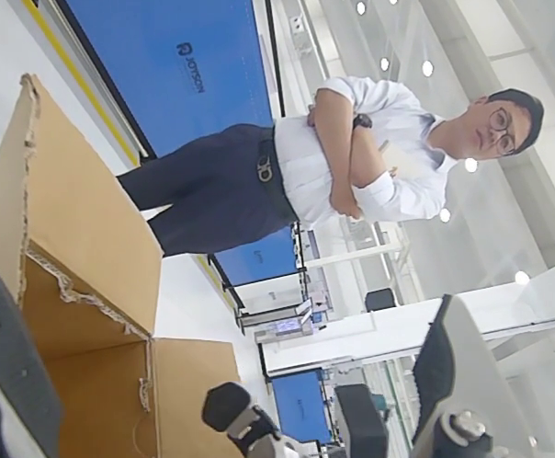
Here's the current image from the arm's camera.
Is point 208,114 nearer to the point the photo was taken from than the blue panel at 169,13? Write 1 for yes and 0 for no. 0
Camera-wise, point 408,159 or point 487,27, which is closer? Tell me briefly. The closer one is point 408,159.
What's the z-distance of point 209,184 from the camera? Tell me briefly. It's 1.31 meters away.
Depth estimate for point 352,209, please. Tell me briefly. Its depth is about 1.32 meters.
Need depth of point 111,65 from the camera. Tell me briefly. Roughly 2.61 meters from the viewpoint.
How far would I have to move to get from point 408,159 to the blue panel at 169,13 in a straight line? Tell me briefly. Roughly 1.73 meters.
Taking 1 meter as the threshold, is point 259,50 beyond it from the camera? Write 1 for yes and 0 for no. 1
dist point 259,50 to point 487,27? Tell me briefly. About 3.14 meters apart.
